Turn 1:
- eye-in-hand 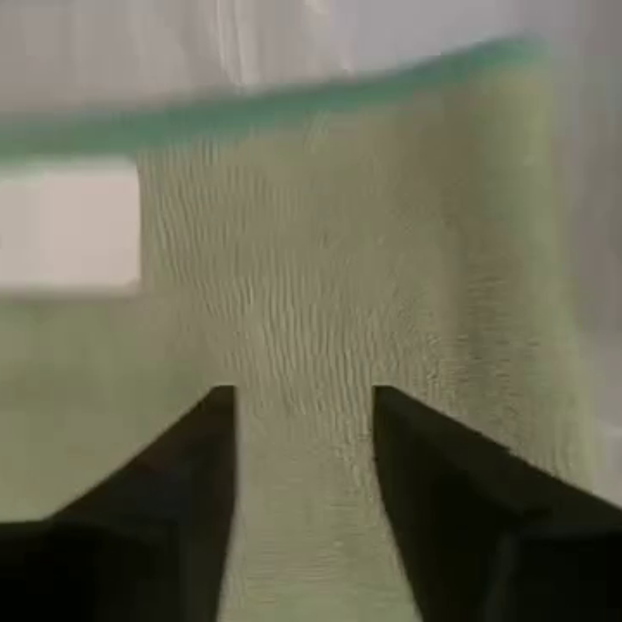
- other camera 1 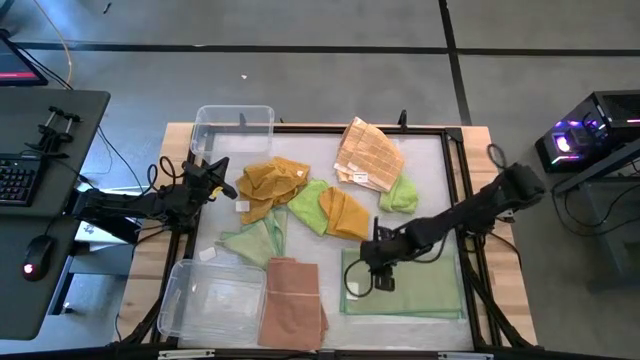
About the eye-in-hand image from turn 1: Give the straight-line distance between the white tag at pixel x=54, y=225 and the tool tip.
9.7 cm, roughly.
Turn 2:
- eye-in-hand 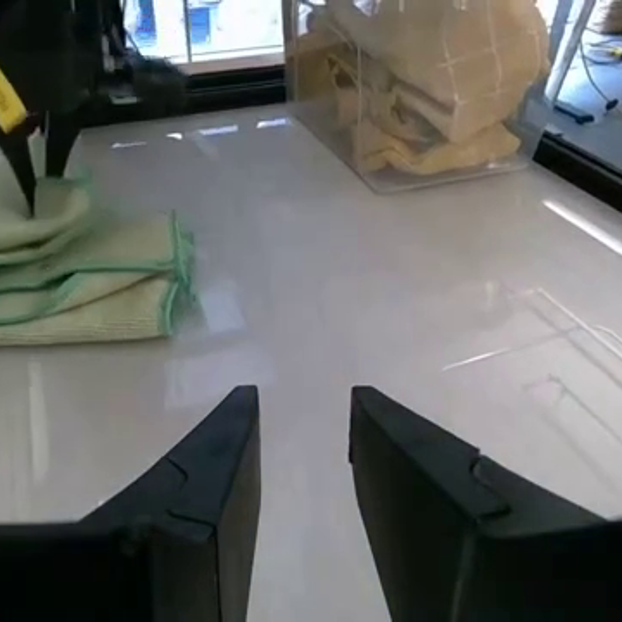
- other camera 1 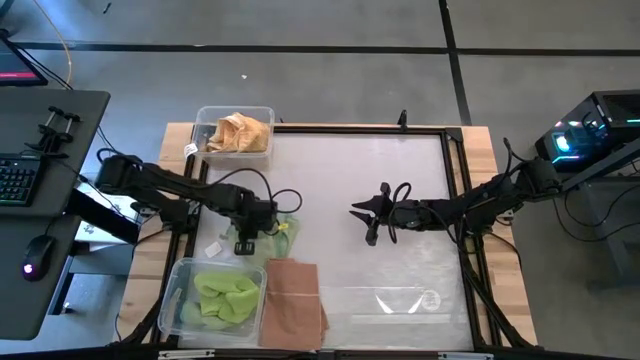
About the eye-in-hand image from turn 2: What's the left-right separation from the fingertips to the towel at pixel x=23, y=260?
That's 14.5 cm to the left.
